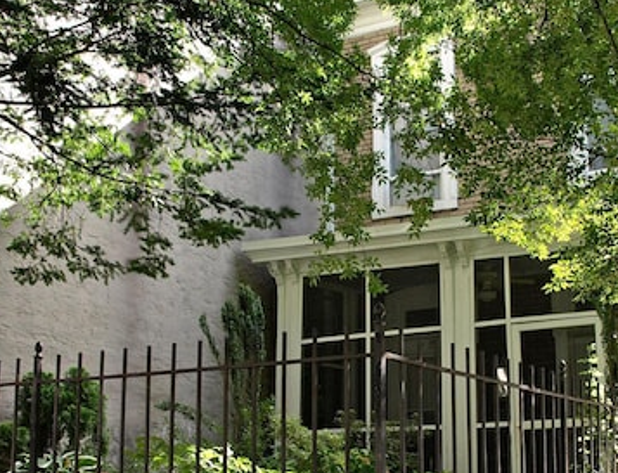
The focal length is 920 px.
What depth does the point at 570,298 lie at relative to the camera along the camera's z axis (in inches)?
463

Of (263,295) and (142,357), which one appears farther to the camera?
(263,295)

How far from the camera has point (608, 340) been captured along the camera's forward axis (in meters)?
9.96

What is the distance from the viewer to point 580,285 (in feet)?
26.5

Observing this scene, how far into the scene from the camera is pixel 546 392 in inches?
188

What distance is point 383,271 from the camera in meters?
13.2

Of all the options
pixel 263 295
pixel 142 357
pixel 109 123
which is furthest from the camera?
pixel 263 295

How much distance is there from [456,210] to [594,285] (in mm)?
5757

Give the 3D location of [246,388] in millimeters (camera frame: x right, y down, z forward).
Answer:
(-800, 1966, 11921)

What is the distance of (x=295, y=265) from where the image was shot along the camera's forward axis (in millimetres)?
13611

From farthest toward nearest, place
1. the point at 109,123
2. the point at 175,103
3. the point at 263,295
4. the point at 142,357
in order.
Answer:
the point at 263,295 → the point at 142,357 → the point at 109,123 → the point at 175,103

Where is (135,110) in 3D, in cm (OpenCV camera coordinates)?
(-148, -108, 820)

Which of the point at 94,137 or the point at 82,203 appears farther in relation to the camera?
the point at 82,203

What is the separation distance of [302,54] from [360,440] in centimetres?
560

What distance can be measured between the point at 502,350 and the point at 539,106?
6010mm

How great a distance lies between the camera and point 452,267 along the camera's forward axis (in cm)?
1271

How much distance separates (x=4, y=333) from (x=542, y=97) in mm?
6229

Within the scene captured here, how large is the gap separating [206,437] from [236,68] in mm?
5959

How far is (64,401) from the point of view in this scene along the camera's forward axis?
30.9 ft

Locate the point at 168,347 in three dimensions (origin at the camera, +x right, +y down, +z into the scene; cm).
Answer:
(-182, 145, 1221)

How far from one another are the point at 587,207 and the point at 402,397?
435cm

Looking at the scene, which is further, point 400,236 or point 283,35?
point 400,236

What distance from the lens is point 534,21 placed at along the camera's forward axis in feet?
23.5
